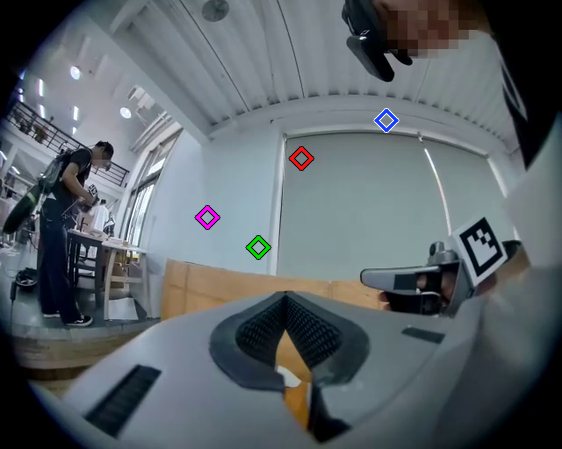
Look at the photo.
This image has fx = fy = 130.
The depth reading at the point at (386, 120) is 40.3 inches.
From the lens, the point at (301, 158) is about 51.7 inches away.
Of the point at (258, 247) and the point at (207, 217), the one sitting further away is the point at (207, 217).
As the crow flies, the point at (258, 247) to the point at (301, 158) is 40.0 inches.
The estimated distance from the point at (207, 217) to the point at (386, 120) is 88.2 inches.
